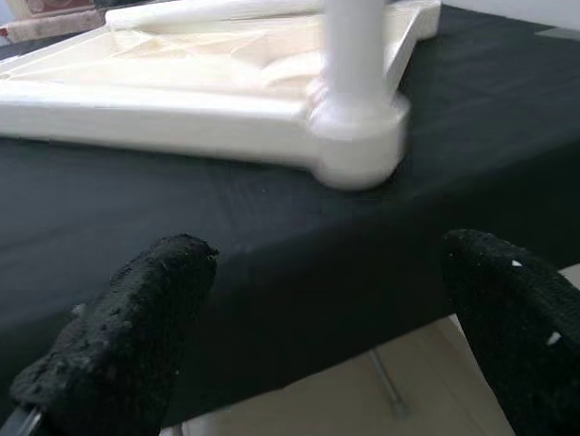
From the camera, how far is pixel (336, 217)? 23.1 cm
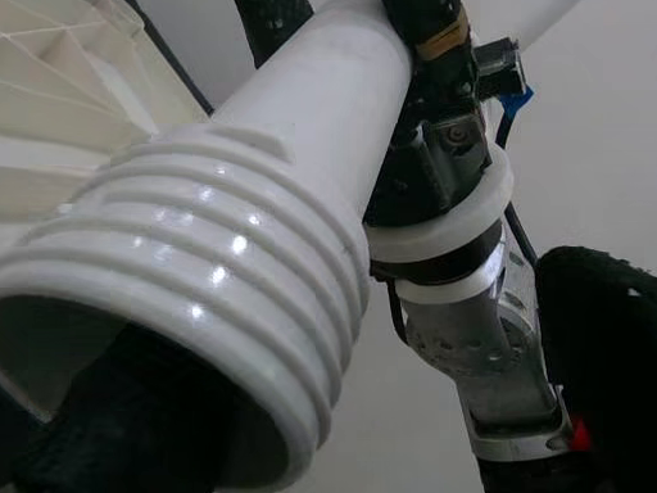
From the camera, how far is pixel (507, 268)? 20.2 cm
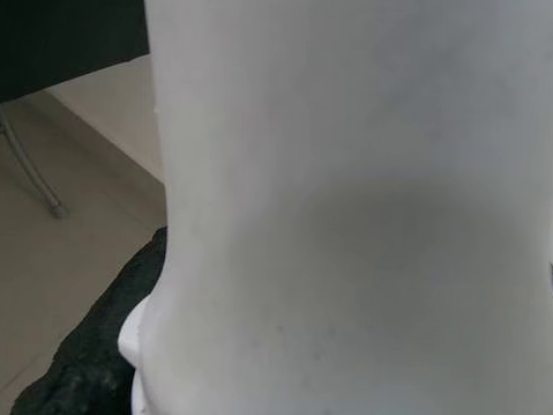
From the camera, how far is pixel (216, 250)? 6.1 cm
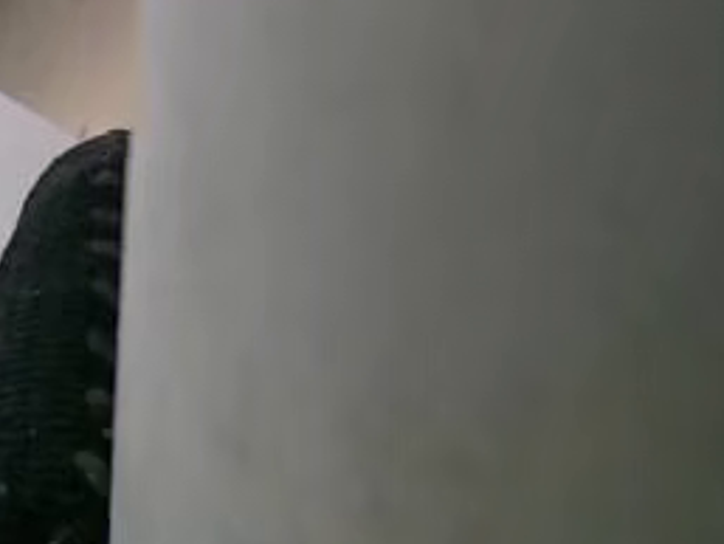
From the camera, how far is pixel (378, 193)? 6.1 cm
